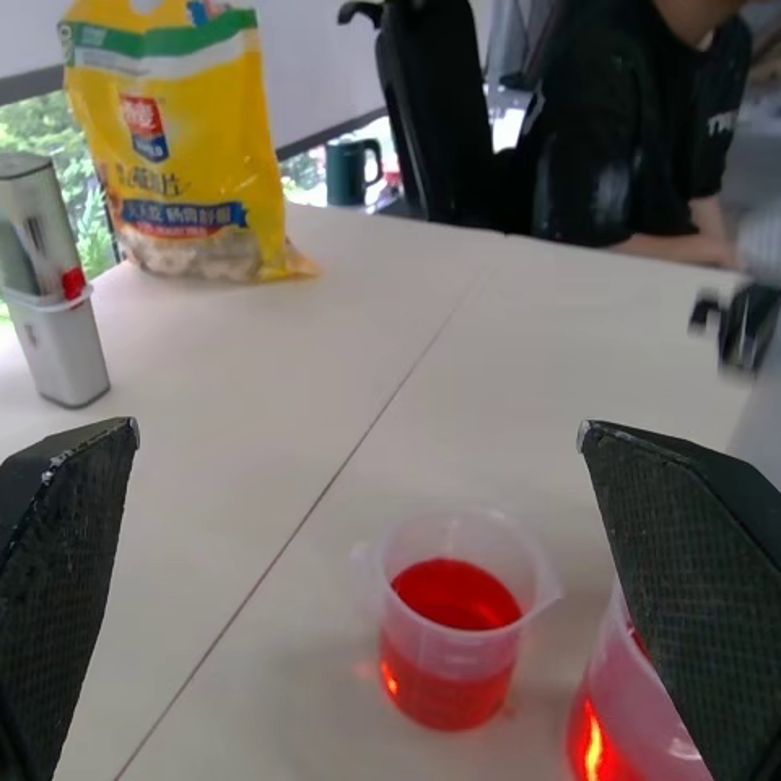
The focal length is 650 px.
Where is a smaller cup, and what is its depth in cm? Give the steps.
Location: (456, 584)
Endpoints: (442, 514), (491, 716)
Apparent size = √((491 - 442)² + (716 - 514)²) = 208 px
Actual size ≈ 9.6 cm
Distance = focal length · actual size / apparent size = 650 · 9.6 / 208 = 30.0 cm
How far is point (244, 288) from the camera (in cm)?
67.1
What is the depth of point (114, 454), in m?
0.092
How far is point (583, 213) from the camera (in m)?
0.910
